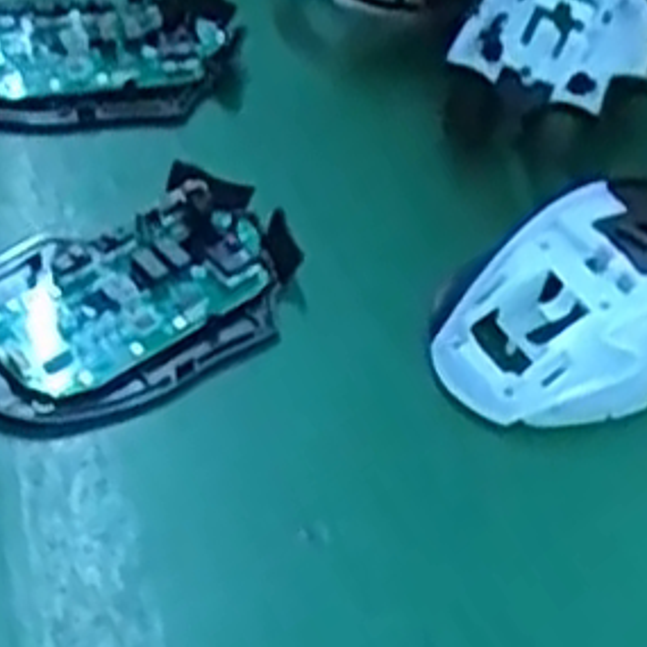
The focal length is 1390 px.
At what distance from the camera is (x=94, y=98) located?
1.633ft

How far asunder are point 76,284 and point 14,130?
0.09 metres

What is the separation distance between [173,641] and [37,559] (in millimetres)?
44

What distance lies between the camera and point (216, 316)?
43.2 centimetres

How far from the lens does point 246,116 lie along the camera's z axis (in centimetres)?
50.3

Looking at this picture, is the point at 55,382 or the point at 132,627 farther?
the point at 55,382

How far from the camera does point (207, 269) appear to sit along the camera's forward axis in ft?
1.44

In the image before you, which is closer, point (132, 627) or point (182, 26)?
point (132, 627)

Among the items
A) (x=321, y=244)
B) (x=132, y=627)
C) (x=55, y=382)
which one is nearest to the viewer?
(x=132, y=627)

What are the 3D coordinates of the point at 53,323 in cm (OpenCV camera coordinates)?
(-8.2, 0.0, 41.8)

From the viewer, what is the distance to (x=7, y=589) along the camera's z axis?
1.184 ft

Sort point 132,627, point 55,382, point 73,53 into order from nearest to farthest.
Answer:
point 132,627
point 55,382
point 73,53

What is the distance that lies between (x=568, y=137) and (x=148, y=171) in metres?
0.16

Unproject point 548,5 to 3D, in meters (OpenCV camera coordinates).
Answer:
(0.082, -0.117, 0.540)

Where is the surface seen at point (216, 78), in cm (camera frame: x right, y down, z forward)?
(-3.9, -8.8, 51.1)

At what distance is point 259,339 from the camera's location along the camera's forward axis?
0.43m

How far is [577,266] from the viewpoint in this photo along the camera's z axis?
43.1 cm

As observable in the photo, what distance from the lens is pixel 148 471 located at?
0.40 meters

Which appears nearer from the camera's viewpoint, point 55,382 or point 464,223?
point 55,382

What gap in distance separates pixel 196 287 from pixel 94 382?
0.153 ft

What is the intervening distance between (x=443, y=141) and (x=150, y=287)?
0.14 meters

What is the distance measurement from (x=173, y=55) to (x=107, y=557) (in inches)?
8.21

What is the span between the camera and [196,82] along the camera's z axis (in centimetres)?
50.7
